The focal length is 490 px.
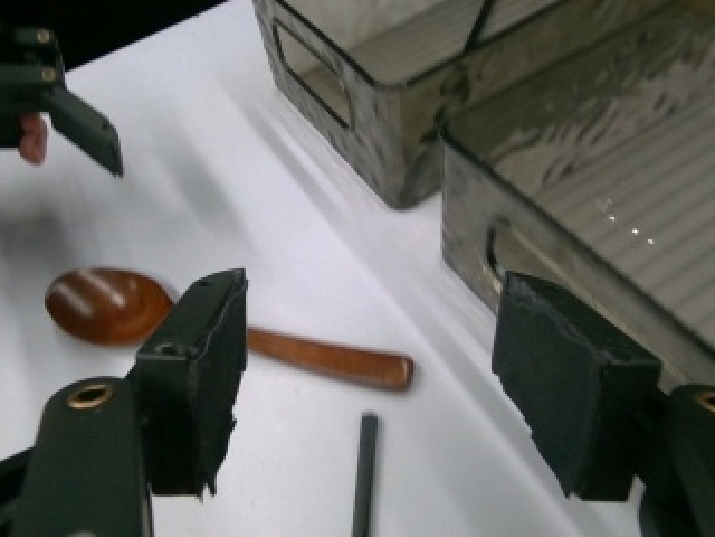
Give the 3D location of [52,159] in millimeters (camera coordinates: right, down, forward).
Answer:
(-216, -77, 327)

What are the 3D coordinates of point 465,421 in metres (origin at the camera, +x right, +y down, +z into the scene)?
(0.041, 0.059, 0.191)

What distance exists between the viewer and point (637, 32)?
0.20 meters

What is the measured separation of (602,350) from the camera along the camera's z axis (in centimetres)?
7.2

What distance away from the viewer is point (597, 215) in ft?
0.78

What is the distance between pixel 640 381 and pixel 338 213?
7.97 inches

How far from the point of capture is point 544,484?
175 mm

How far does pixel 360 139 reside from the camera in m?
0.24

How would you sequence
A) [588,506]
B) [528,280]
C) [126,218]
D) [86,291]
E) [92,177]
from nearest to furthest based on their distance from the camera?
1. [528,280]
2. [588,506]
3. [86,291]
4. [126,218]
5. [92,177]

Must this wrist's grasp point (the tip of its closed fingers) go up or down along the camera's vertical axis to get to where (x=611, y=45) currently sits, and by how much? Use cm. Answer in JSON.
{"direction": "up", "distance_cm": 9.4}

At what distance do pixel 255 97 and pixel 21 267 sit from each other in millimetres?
184

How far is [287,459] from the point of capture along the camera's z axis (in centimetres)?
19.2

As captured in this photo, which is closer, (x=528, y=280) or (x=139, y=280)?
(x=528, y=280)

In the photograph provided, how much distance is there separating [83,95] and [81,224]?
146 millimetres

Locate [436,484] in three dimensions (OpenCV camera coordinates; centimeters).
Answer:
(2.9, 7.9, 18.0)

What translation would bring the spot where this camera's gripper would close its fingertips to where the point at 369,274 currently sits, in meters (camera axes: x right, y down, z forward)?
(0.005, -0.004, 0.123)

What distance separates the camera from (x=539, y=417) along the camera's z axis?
0.09 m

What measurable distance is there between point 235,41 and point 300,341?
278mm

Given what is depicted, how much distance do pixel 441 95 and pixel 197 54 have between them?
25.4 cm

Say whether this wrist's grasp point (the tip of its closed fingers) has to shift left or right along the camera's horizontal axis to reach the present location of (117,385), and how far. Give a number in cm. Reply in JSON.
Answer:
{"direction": "left", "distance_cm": 3.4}

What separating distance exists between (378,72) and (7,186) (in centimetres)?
26.6

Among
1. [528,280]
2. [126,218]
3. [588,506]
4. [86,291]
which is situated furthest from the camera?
[126,218]

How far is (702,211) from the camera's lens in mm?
231

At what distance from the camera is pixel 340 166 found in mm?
281

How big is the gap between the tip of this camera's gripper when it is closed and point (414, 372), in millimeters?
102

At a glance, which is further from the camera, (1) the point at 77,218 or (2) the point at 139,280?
(1) the point at 77,218

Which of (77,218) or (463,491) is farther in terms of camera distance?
(77,218)
